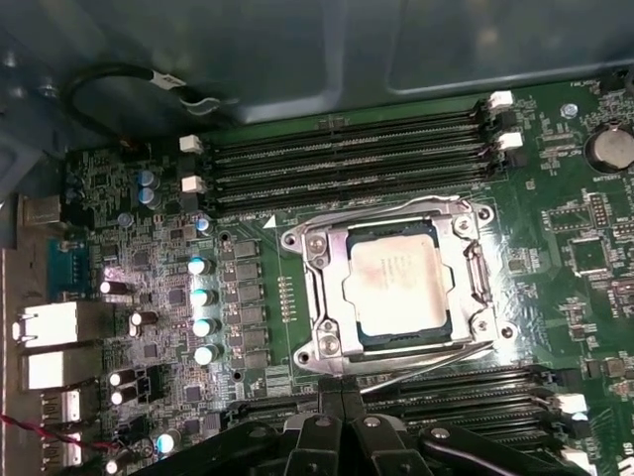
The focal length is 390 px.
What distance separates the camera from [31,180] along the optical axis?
180 mm

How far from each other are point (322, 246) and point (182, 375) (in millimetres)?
90

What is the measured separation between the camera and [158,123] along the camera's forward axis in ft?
0.629

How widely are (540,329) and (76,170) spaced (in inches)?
9.55

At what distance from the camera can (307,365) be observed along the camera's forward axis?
0.181 meters

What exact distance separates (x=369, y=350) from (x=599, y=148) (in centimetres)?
14.6

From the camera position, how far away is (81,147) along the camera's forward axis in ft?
0.663

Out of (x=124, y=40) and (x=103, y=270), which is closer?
(x=124, y=40)

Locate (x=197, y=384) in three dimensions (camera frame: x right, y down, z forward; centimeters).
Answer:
(-5.5, 6.7, 18.4)

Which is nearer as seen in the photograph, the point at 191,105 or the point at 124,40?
the point at 124,40

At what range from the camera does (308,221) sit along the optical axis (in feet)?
0.629

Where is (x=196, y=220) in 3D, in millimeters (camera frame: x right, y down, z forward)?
(-57, -10, 189)

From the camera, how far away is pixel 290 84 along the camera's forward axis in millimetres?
180

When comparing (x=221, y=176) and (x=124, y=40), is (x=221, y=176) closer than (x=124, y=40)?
No

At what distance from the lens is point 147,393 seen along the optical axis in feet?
0.576

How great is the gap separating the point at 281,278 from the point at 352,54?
4.07 inches

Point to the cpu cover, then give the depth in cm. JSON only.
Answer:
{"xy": [332, 328], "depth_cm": 18.1}

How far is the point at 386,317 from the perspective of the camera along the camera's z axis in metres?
0.177
